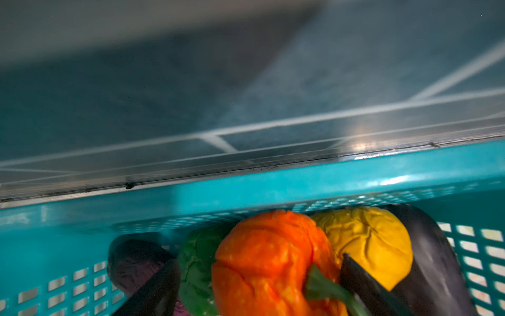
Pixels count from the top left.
**What translation, sideways and vertical only, points the jaws at the orange pumpkin at x=267, y=253, in inches?**
0.2 right; 0.7 up

**From the wrist camera, does the teal basket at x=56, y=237 show up left or right of the gripper?**
left

**depth of the teal basket
Answer in inches. Leave out the unit.**
4.8

